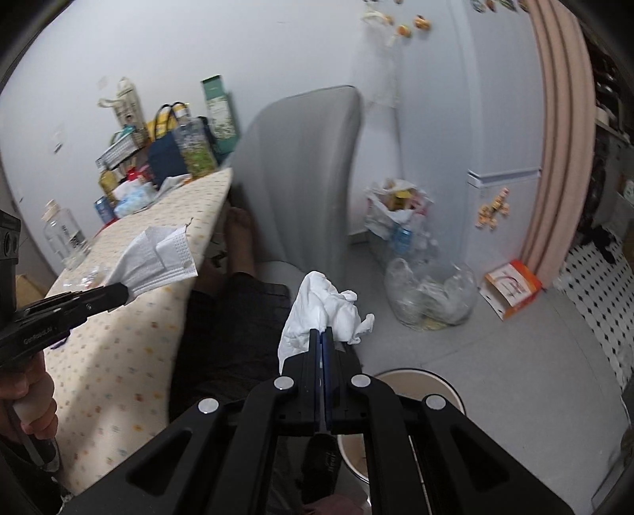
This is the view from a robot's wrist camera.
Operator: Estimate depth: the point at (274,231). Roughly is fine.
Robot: 68 cm
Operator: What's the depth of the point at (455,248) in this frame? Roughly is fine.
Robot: 88 cm
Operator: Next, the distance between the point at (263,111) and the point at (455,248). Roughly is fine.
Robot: 85 cm
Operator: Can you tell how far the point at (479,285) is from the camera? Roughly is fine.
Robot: 95 cm
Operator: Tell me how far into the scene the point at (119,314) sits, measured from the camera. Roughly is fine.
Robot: 23 cm
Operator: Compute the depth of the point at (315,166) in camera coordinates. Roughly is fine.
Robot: 43 cm
